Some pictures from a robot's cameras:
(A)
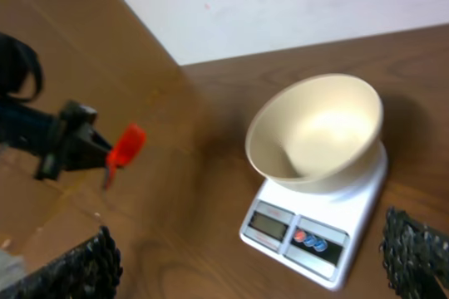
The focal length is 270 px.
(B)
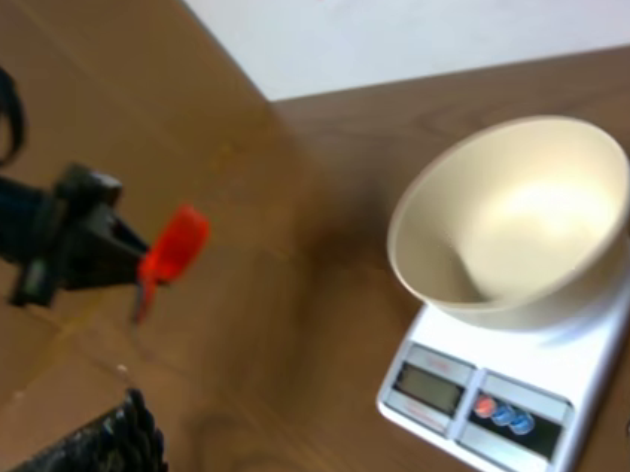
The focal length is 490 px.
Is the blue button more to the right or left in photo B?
Right.
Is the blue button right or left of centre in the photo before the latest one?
Right.
